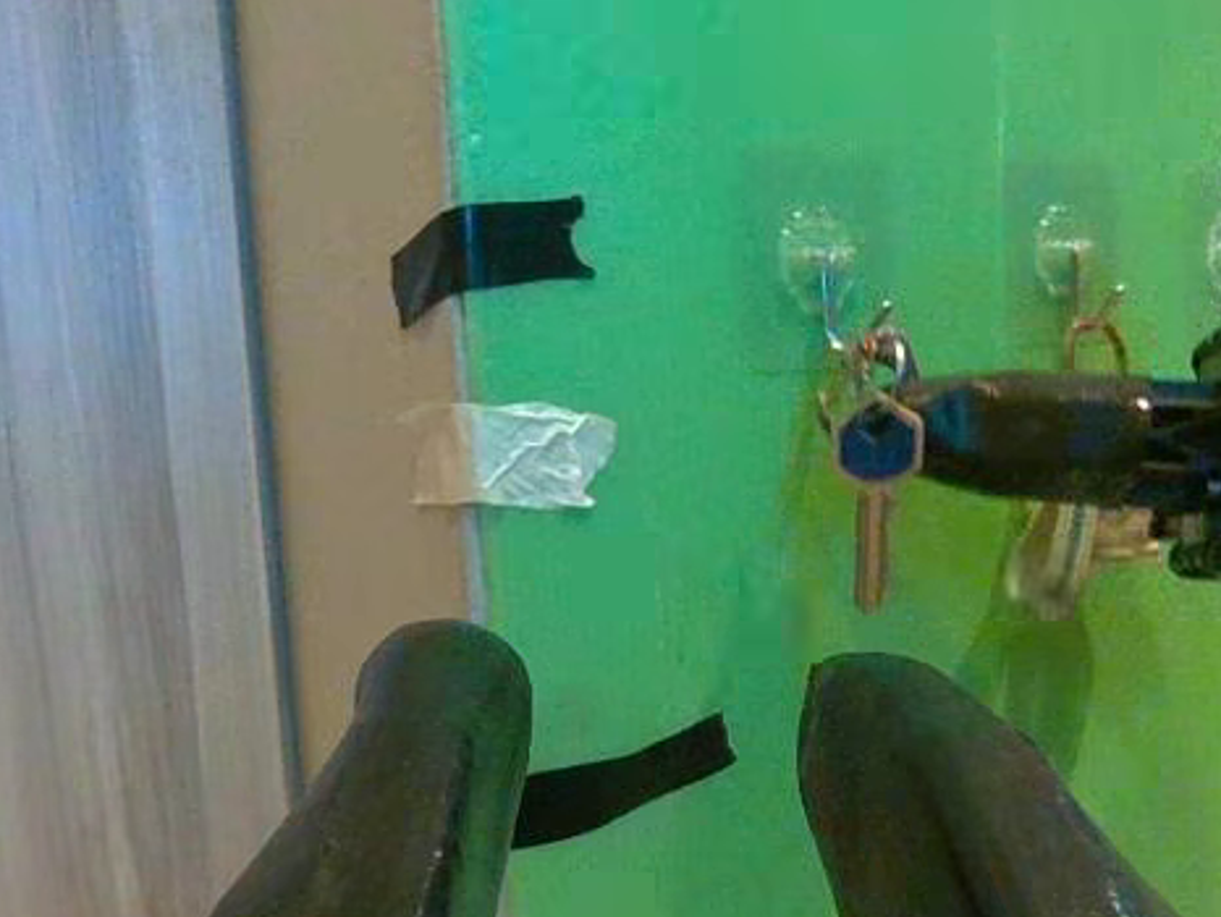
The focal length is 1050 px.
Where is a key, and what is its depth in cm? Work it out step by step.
Location: (881, 441)
Edges: (880, 394), (880, 603)
Span in pixels = 603 − 394 = 209 px
Actual span ≈ 4.8 cm
Distance = focal length × actual span / span in pixels = 1050 × 4.8 / 209 = 24.1 cm
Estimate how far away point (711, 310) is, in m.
0.213
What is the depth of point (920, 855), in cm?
7.1
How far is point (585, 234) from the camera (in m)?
0.200
